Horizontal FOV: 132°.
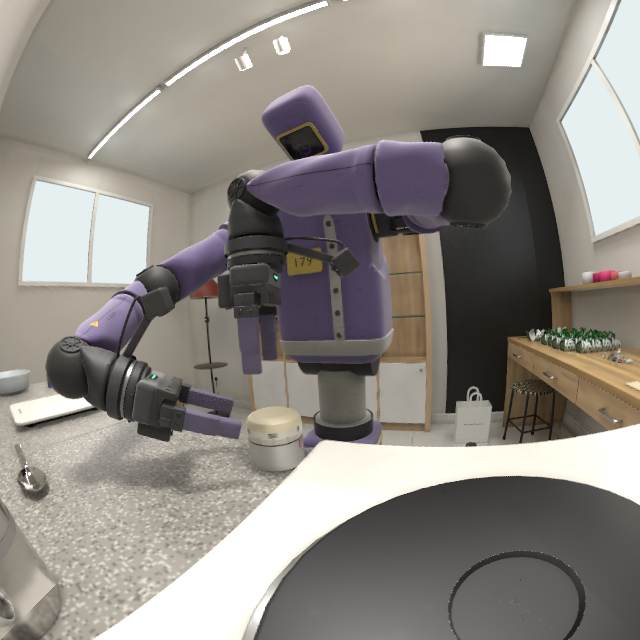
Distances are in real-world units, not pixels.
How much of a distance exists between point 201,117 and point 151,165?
3.166 feet

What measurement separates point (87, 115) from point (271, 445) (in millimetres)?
2637

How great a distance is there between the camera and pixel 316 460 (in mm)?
161

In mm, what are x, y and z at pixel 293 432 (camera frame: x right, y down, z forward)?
(-28, 117, 273)

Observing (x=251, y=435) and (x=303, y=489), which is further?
(x=251, y=435)

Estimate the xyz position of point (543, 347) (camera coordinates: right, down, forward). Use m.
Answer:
(1.334, 0.164, 1.283)

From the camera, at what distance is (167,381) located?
252mm

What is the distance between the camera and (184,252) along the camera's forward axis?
0.429 metres

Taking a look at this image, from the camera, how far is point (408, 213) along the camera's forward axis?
219 mm

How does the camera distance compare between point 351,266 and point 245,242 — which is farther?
point 351,266

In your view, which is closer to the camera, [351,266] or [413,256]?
[351,266]

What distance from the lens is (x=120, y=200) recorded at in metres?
2.201

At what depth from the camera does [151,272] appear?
0.375 m

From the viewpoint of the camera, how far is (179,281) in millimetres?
420

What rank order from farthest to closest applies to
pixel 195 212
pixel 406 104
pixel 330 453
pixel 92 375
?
pixel 195 212 > pixel 406 104 > pixel 92 375 > pixel 330 453

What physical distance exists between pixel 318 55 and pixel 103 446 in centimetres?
212.0

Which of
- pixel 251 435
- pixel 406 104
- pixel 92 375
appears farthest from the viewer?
pixel 406 104

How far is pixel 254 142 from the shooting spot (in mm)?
2238

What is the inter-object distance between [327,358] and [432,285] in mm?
1970

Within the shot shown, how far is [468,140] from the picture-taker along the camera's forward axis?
6.73 inches

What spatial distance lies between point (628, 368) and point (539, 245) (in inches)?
61.77

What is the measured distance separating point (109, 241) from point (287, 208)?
2.871 m

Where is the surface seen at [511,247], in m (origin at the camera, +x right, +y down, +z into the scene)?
(1.591, -0.602, 1.881)
